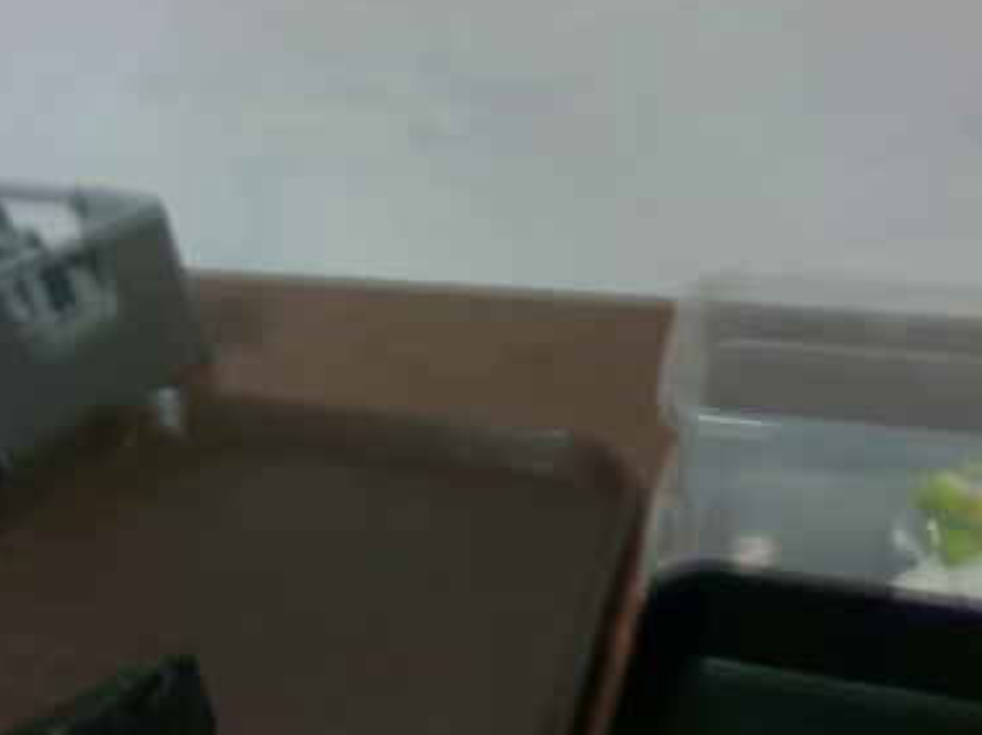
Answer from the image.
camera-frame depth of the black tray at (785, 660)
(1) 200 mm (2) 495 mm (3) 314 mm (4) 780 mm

(3)

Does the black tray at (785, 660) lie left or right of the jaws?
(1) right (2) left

(1)

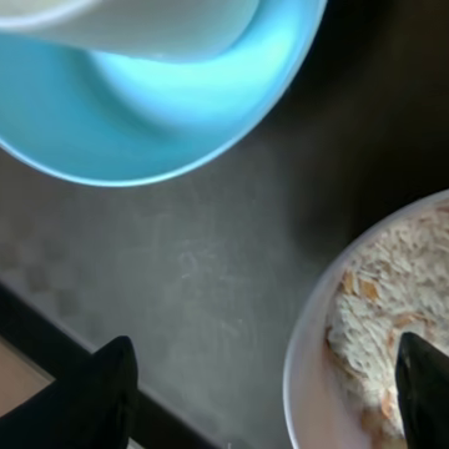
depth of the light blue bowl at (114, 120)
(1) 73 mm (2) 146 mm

(2)

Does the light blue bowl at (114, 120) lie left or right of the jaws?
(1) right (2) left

(2)

